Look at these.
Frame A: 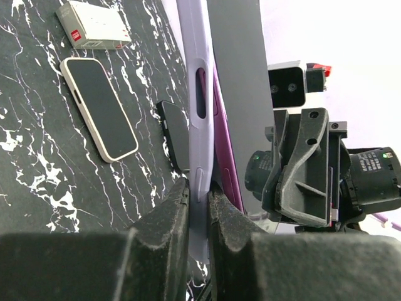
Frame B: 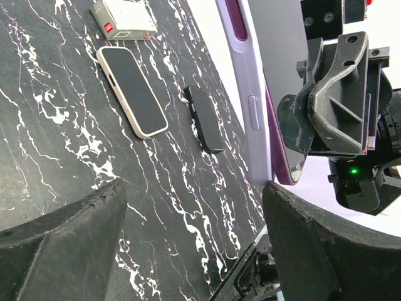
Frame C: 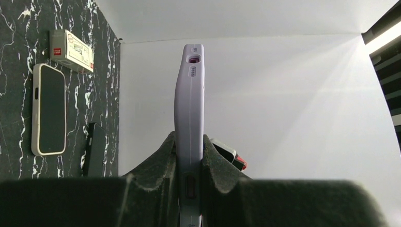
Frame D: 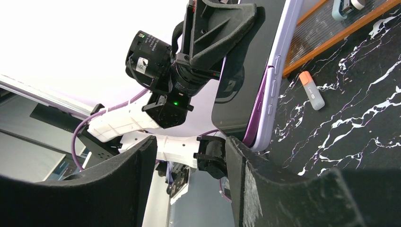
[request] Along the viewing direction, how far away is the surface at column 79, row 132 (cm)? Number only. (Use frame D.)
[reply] 43.9
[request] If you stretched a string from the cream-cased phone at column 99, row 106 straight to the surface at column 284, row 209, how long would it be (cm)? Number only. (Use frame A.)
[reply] 30.9
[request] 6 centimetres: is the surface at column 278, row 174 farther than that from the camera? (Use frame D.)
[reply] yes
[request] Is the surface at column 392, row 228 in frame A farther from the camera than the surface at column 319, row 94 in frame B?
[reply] yes
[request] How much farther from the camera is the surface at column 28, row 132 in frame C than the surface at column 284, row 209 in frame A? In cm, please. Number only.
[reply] 16.9
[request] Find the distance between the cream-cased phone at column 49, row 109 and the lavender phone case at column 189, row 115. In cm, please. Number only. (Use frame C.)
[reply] 36.8
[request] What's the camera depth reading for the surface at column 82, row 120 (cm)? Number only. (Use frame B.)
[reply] 34.2
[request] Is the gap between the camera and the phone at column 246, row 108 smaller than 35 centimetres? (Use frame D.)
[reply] yes
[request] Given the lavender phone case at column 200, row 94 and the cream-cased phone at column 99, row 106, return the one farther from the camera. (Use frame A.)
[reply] cream-cased phone
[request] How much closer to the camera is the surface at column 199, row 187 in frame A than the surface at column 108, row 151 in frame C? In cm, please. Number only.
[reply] 54.5
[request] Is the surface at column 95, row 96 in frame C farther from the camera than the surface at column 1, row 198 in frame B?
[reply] yes
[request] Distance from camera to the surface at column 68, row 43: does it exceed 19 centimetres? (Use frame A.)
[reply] yes
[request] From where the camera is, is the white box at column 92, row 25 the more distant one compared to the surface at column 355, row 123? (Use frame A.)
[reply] no
